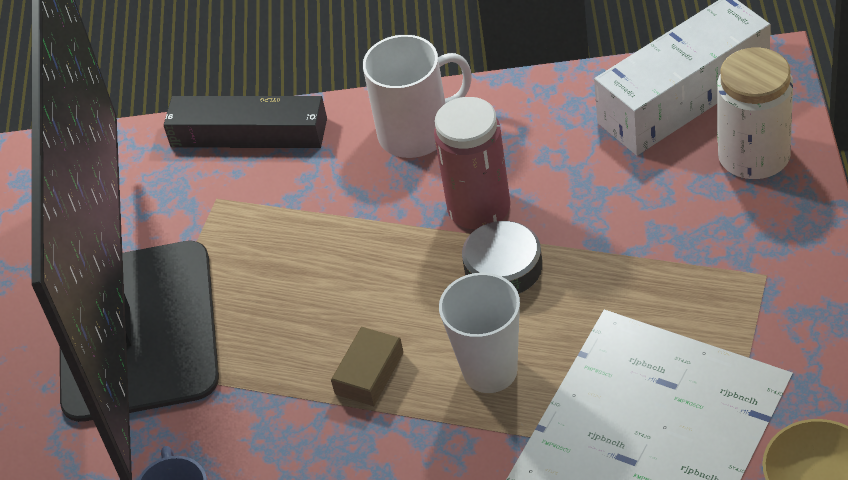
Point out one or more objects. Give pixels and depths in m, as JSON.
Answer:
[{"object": "jar", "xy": [472, 162], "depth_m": 1.970}, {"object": "mug", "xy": [409, 103], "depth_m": 2.076}]

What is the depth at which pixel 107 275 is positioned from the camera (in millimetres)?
1879

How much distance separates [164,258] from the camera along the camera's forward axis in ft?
6.81

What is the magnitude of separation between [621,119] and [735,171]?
0.14 meters

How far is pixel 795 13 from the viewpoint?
3508mm

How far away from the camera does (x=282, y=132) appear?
215.7 centimetres

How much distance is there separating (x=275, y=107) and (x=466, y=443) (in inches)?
20.09

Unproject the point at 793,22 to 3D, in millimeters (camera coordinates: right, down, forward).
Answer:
(695, -409, 3494)

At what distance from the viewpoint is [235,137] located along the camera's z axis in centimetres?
217.4

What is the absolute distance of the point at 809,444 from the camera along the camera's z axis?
1.82 meters

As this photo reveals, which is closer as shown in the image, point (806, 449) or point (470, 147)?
point (806, 449)

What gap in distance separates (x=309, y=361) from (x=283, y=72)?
167.8 centimetres

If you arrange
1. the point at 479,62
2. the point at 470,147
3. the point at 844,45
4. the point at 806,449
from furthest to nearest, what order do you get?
the point at 479,62 → the point at 844,45 → the point at 470,147 → the point at 806,449

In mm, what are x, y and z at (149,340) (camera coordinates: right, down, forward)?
(-296, 108, 2003)

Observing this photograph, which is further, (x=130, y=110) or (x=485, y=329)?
(x=130, y=110)

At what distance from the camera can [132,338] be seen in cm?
200.7

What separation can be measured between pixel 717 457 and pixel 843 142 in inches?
60.61

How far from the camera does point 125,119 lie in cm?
224.3
